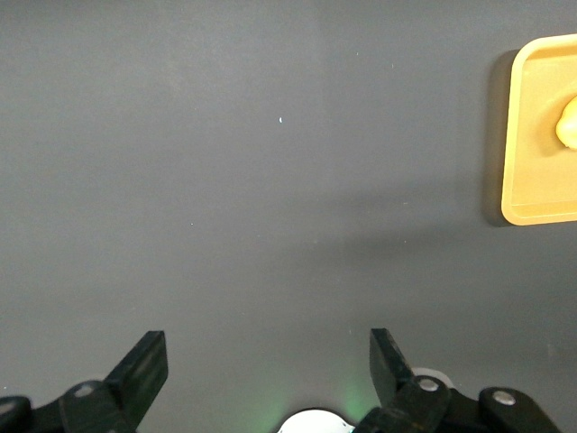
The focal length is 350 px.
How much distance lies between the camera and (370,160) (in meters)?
0.54

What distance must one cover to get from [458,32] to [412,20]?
0.221ft

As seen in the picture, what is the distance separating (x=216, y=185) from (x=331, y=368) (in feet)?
1.30

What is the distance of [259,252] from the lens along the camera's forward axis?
58.8 cm

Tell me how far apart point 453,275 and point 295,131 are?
361 mm

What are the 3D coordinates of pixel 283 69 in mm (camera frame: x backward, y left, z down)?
(-504, 11, -219)

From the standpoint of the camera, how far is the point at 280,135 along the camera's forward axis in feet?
1.74

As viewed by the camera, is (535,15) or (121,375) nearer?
(121,375)

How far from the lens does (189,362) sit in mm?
653

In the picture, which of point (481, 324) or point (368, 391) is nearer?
point (481, 324)

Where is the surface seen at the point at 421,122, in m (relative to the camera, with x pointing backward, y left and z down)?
(-0.523, -0.195, -0.147)

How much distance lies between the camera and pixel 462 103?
0.51 m

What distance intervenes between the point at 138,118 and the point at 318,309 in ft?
1.41

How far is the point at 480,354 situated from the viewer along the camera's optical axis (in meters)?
0.64

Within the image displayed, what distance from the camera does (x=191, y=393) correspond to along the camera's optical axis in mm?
675

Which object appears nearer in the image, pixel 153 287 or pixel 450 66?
pixel 450 66

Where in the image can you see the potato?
[570,122]

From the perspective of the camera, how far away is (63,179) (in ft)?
1.82
